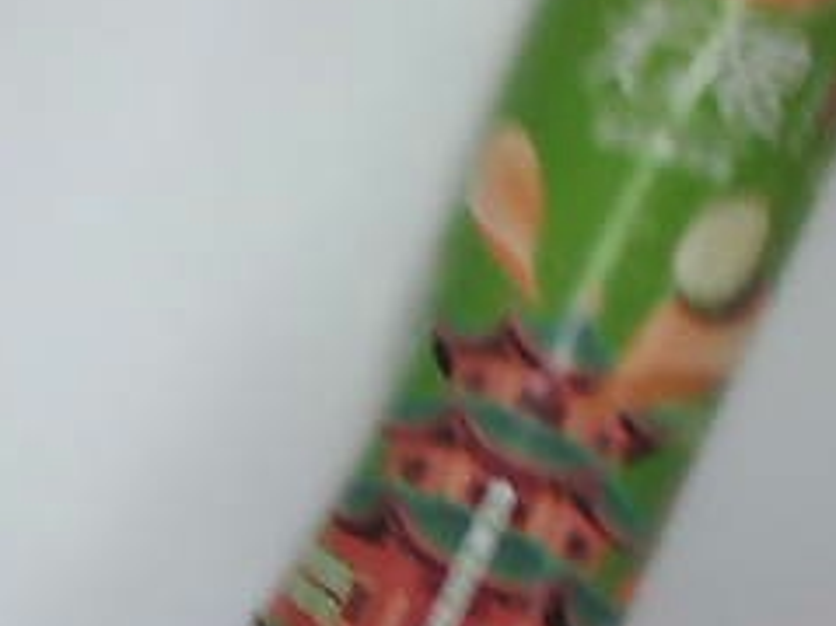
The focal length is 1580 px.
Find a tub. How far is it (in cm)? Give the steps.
Location: (641, 197)
Edge pixels: (522, 36), (824, 174)
Span in the image = sqrt((824 - 522)^2 + (174 - 36)^2) = 332 px
Real span ≈ 6.1 cm
Depth = focal length * real span / span in the image = 1580 * 6.1 / 332 = 29.0 cm
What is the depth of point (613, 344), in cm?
28.4
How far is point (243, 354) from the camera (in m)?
0.365
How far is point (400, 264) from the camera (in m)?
0.360
